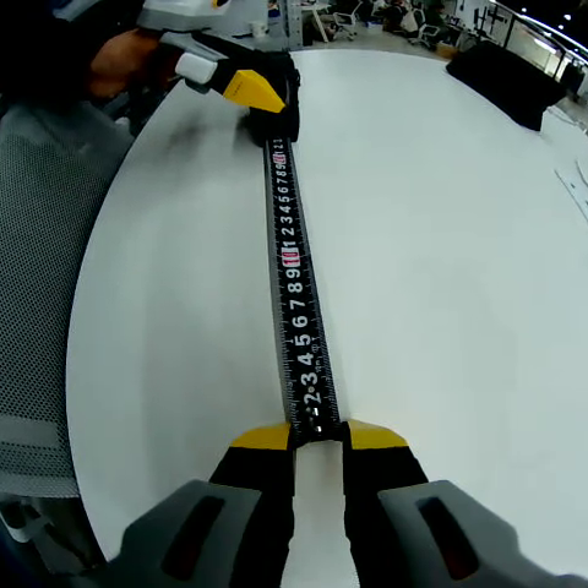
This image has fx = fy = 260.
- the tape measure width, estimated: 24 millimeters
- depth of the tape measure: 121 millimeters
